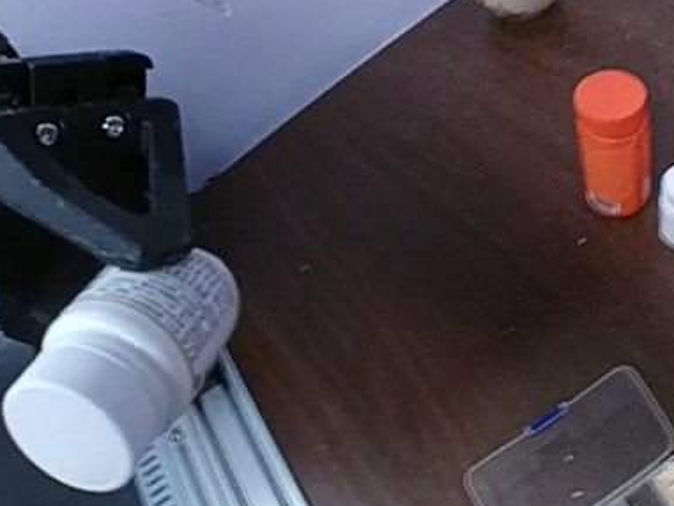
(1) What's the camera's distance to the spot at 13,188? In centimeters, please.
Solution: 14.5
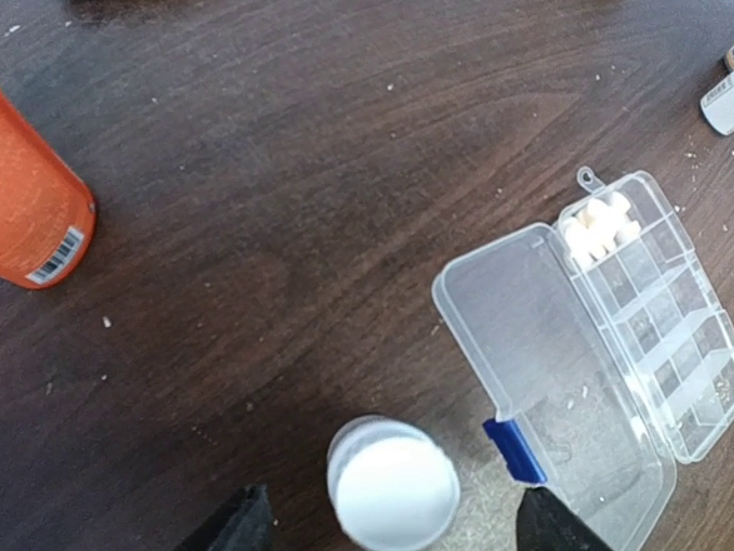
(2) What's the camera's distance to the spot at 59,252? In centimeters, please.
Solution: 13.4
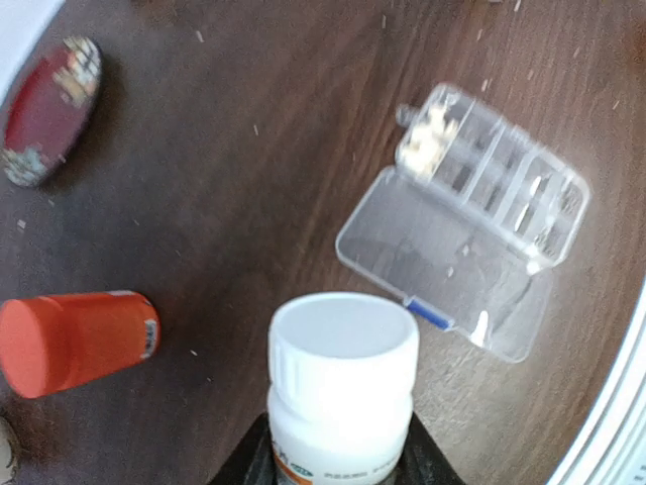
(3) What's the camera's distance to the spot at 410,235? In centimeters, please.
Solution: 20.8
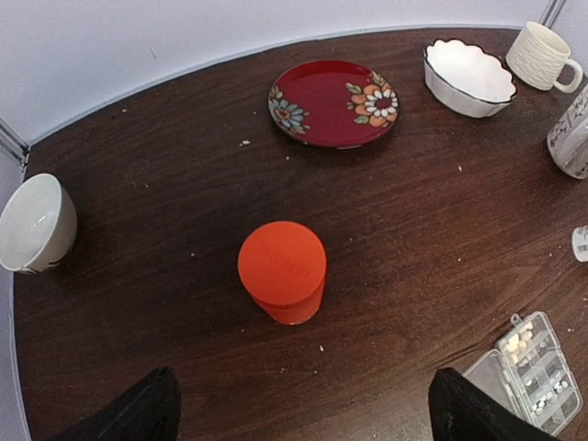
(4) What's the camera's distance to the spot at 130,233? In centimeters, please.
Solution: 30.4
